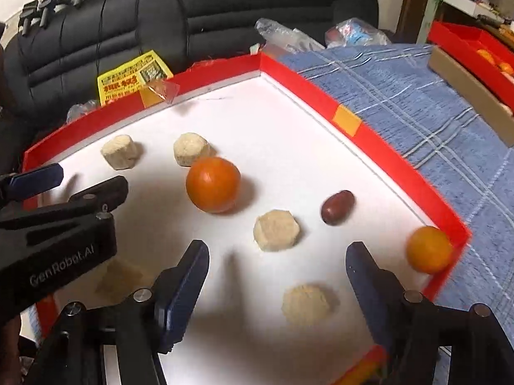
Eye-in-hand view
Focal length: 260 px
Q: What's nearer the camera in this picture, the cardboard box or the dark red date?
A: The dark red date
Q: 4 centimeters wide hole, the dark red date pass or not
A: Yes
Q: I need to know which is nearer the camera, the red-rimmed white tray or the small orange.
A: The small orange
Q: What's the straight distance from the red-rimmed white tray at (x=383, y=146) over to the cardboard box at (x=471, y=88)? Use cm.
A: 25.7 centimeters
